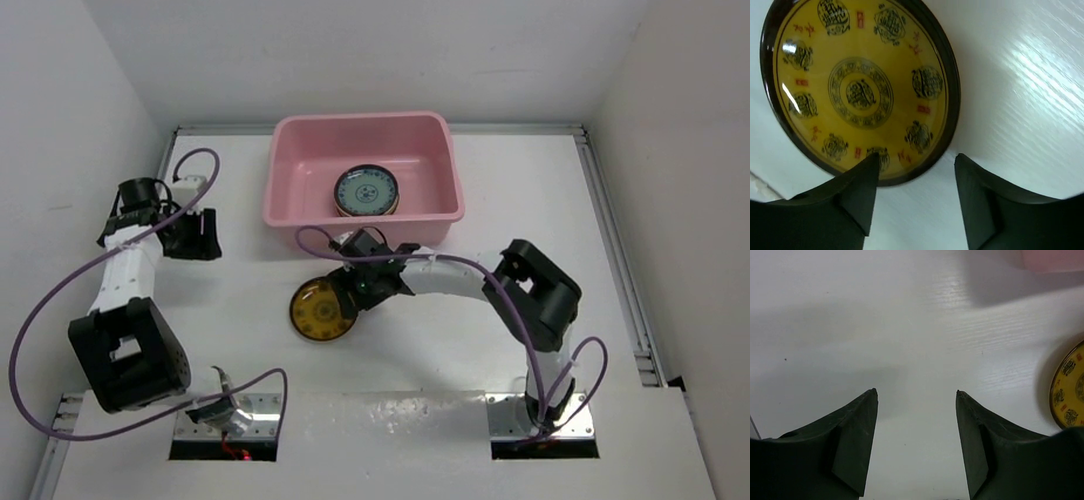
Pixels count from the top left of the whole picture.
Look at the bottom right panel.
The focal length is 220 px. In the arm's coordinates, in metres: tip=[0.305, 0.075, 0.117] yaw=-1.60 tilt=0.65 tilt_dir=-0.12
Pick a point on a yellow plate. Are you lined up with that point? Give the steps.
Yellow plate: at (1079, 385)
Going straight down, the gripper lands at: (914, 364)
Gap right in the image ≈ 0.218 m
Gap up in the image ≈ -0.034 m
Image right, in the arm's axes = (cos(yaw), sin(yaw)) = (cos(-1.60), sin(-1.60)) = (-0.029, -1.000)
Image up, in the arm's axes = (-sin(yaw), cos(yaw)) = (1.000, -0.029)
Move = gap right × image right + gap up × image up = 0.218 × (-0.029, -1.000) + (-0.034) × (1.000, -0.029) = (-0.040, -0.217) m
New position = tip + move = (0.305, 0.075) + (-0.040, -0.217) = (0.265, -0.142) m
Length of the move = √((-0.040)² + (-0.217)²) = 0.221 m
Lined up (within 0.02 m)? 0.221 ≥ 0.02, so no
